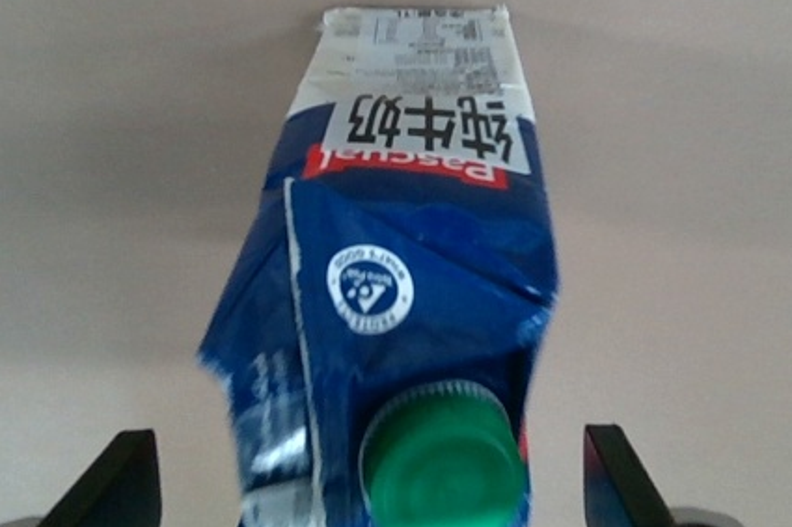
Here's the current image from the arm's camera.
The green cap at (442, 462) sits 4.3 centimetres from the gripper's fingertips.
